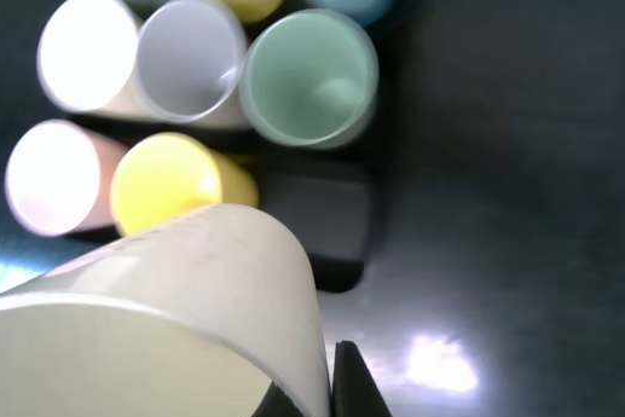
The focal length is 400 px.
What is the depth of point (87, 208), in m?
0.271
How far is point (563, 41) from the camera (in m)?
0.273
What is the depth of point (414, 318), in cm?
30.6
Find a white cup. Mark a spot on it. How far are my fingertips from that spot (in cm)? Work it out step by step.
Where the fingertips would meet: pixel (327, 340), depth ≈ 9.8 cm
White cup: pixel (63, 162), depth ≈ 27.8 cm
Ahead = object depth - fingertip depth = 27.8 - 9.8 = 18.0 cm
Right of the fingertips ≈ -18.6 cm
Down from the fingertips ≈ -7.2 cm
Total distance = sqrt(ahead^2 + right^2 + down^2) = sqrt(18.0^2 + (-18.6)^2 + (-7.2)^2) = 26.9 cm
